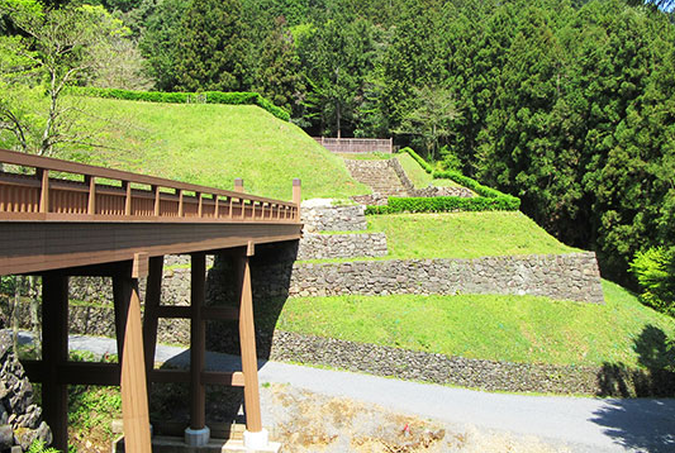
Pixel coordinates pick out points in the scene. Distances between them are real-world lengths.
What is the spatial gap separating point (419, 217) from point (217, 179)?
1346cm

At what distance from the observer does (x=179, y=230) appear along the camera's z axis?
10857 millimetres

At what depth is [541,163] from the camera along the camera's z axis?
3817 centimetres

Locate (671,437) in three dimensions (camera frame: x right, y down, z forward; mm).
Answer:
(10808, 6818, 17537)

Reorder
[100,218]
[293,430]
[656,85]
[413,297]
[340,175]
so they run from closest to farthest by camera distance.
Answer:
1. [100,218]
2. [293,430]
3. [413,297]
4. [656,85]
5. [340,175]

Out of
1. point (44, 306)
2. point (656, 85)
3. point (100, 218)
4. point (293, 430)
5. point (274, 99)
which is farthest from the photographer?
point (274, 99)

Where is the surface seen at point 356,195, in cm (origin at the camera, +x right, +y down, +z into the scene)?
(120, -196, 3428)

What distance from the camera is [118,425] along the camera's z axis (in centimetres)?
1584

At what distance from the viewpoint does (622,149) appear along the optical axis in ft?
106

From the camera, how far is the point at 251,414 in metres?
15.4

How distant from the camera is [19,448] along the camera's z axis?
561cm

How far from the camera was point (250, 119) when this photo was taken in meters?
43.6

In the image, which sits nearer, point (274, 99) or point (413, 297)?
point (413, 297)

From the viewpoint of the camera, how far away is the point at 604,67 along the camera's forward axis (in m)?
34.5

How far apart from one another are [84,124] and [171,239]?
13602 mm

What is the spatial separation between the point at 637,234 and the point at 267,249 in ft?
69.2

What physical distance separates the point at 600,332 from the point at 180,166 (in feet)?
87.9

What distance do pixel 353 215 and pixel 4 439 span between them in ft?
73.3

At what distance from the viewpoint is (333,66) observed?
5732 cm

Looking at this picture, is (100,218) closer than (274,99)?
Yes

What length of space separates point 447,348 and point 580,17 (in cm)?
4139

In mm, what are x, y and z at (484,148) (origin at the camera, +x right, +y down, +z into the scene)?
(11939, -6331, 44160)
